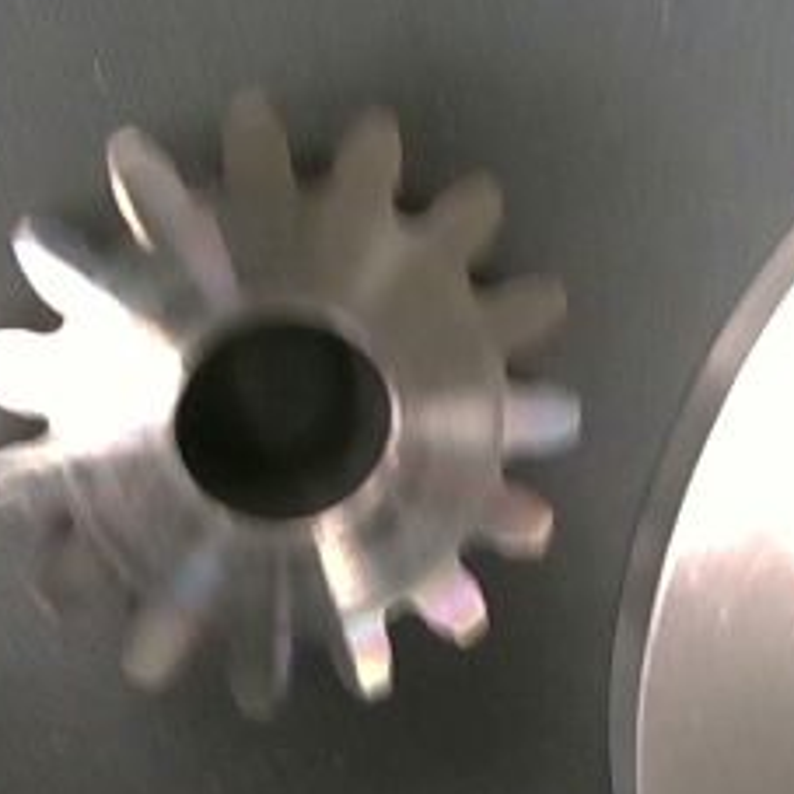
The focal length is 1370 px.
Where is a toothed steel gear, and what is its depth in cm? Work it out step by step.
Position in the image: (278, 400)
Endpoints: (128, 233), (484, 618)
Size in the image = √((484 − 128)² + (618 − 233)²) = 524 px
Physical size ≈ 4.2 cm
Depth = focal length × physical size / size in the image = 1370 × 4.2 / 524 = 11.0 cm
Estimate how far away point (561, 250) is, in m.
0.118
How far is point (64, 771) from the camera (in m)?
0.121
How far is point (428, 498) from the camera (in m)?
0.110
